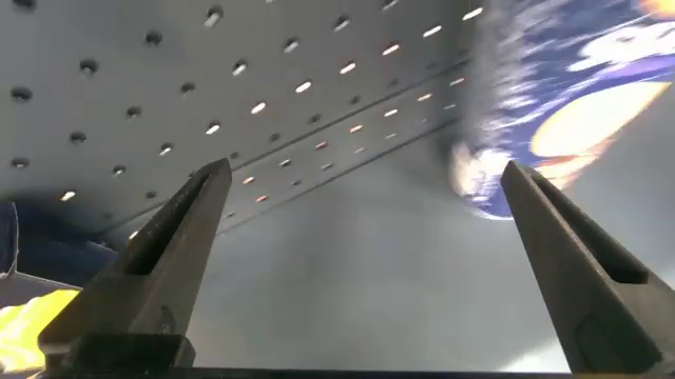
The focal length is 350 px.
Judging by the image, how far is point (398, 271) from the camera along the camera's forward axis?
21.5 centimetres

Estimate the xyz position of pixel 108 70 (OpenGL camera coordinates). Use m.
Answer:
(-0.086, 0.046, -0.126)

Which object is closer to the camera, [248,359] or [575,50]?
[575,50]

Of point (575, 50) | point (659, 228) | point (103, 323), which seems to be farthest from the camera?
point (659, 228)

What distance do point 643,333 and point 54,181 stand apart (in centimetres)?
20.7

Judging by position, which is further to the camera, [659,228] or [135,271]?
[659,228]

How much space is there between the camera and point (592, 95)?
0.147m

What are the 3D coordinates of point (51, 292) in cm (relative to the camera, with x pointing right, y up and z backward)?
(-12.5, -4.2, -14.7)

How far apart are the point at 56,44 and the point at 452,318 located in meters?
0.218

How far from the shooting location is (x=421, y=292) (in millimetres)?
207

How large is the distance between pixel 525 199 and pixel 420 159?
0.143 meters

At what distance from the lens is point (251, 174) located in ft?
0.683

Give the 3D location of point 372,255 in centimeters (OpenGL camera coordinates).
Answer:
(2.2, -3.9, -22.2)

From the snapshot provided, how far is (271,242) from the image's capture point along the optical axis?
0.770 feet

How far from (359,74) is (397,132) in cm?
6.8

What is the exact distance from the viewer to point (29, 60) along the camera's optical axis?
0.370 ft

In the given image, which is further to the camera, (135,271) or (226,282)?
(226,282)

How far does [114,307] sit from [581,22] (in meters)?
0.168

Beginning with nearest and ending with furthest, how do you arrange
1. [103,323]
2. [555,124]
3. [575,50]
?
[103,323]
[575,50]
[555,124]

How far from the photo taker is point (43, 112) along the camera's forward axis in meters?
0.127

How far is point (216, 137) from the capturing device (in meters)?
0.175

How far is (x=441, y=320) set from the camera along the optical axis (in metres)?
0.198

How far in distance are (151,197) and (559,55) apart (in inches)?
8.05
